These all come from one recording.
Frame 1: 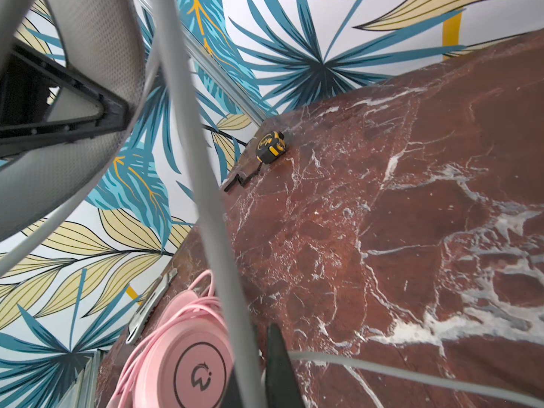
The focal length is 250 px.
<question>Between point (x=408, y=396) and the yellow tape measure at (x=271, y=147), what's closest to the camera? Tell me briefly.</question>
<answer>Point (x=408, y=396) is nearer.</answer>
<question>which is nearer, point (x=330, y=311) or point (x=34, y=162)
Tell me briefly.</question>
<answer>It looks like point (x=34, y=162) is nearer.</answer>
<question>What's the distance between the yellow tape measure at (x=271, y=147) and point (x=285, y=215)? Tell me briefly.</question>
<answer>My estimate is 166 mm.</answer>
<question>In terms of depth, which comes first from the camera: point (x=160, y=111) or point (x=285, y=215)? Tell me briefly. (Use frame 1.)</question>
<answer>Looks like point (x=285, y=215).</answer>
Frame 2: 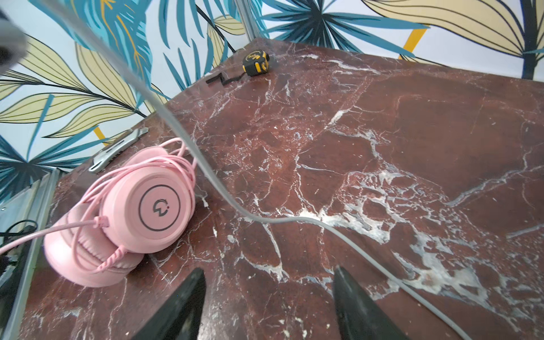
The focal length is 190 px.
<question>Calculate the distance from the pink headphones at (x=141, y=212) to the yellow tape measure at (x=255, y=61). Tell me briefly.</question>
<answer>That's roughly 384 mm.</answer>
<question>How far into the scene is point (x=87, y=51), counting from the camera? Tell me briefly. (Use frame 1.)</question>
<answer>Estimated at 130 mm.</answer>
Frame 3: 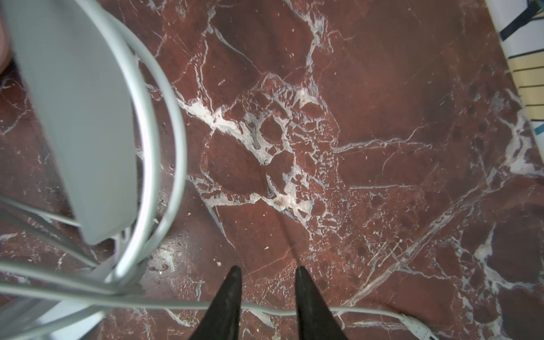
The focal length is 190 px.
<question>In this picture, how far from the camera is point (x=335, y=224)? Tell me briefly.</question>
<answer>That's 200 mm.</answer>
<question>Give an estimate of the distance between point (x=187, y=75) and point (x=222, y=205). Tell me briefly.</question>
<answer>I get 125 mm.</answer>
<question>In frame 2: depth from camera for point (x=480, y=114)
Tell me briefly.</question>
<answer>Roughly 230 mm from the viewpoint.</answer>
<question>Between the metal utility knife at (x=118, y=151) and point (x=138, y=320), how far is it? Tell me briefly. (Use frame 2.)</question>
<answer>Around 391 mm, point to point.</answer>
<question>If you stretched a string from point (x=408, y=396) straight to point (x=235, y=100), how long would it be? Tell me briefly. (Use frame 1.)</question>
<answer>They're about 722 mm apart.</answer>
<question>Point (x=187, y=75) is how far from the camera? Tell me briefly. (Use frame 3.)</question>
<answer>Looks like 186 mm.</answer>
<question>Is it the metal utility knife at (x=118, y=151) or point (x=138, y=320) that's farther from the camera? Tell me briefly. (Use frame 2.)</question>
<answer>The metal utility knife at (x=118, y=151), I'd say.</answer>
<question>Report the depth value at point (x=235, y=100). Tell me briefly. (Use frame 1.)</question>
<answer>Roughly 737 mm.</answer>
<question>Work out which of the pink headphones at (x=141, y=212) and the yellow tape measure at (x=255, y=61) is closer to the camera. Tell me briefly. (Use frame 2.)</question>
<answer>The pink headphones is closer to the camera.</answer>
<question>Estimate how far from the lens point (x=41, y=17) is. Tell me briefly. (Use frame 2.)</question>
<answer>421 mm or so.</answer>
